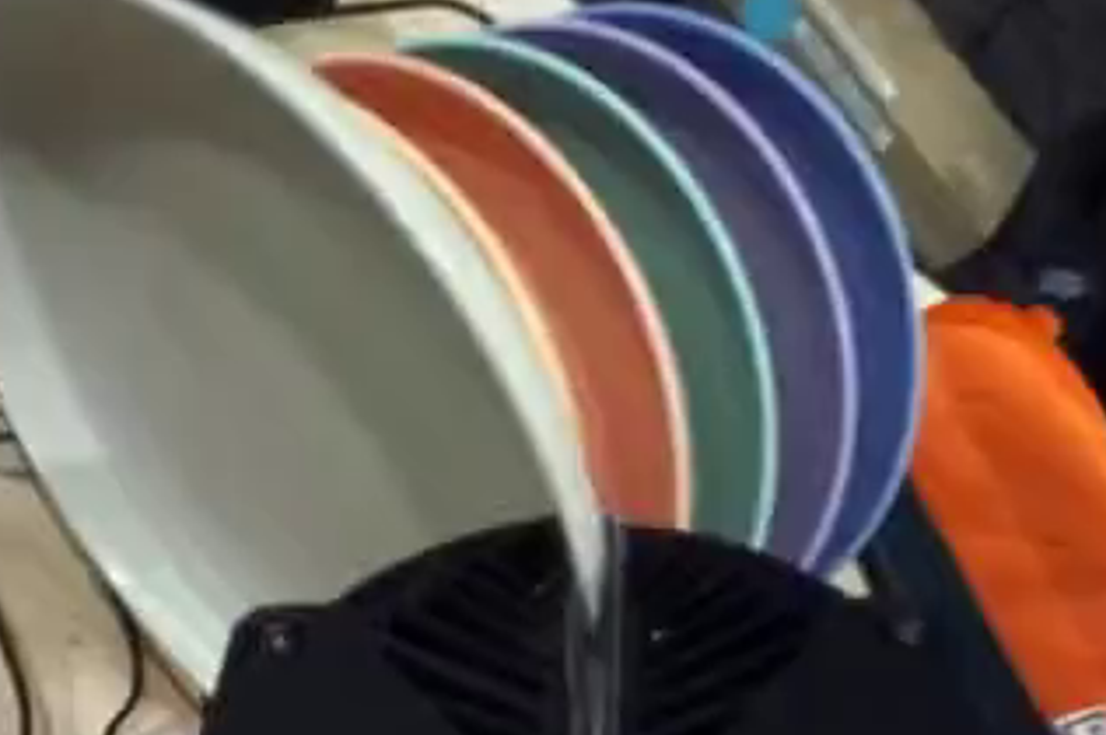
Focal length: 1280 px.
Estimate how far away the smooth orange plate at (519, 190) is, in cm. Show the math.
Actual size: about 11.1 cm
Edge pixels: (407, 62), (692, 490)
Size in pixels = sqrt((692 - 407)^2 + (490 - 62)^2) = 514 px
Depth = focal length * actual size / size in pixels = 1280 * 11.1 / 514 = 27.6 cm
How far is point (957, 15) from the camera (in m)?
2.115
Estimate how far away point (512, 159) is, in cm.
27.3
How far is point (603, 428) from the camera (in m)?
0.265
